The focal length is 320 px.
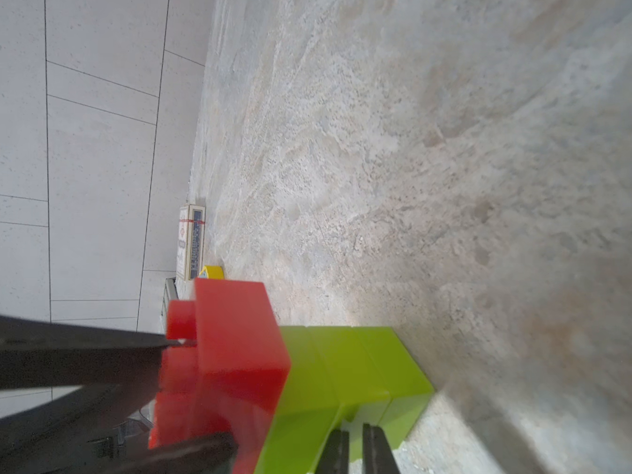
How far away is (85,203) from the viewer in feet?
1.805

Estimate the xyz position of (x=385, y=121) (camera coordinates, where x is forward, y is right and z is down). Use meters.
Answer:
(0.142, 0.032, -0.048)

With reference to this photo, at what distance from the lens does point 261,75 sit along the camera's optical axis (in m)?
0.282

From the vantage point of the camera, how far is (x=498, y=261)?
0.091m

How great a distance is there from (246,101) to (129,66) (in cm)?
29.3

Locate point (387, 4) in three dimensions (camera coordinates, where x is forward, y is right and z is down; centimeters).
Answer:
(14.7, 3.4, -9.7)

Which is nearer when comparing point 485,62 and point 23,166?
point 485,62

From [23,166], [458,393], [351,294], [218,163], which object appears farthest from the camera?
[23,166]

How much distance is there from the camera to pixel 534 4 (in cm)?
8.9

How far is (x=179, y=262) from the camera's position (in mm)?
483

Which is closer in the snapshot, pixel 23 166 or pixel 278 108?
pixel 278 108

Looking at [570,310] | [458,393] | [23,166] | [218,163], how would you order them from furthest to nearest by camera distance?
[23,166] → [218,163] → [458,393] → [570,310]

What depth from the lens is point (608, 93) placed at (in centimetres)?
7.1

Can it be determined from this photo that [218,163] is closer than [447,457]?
No

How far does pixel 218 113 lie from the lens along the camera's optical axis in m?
0.407

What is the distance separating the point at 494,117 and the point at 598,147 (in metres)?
0.032

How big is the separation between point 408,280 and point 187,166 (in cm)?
53.7

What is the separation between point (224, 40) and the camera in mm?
401

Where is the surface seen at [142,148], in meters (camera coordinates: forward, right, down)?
(0.548, -0.269, -0.127)

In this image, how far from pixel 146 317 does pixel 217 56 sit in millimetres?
488

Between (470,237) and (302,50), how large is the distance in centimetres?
17.6

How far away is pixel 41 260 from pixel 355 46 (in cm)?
61.5

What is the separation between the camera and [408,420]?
4.18 inches
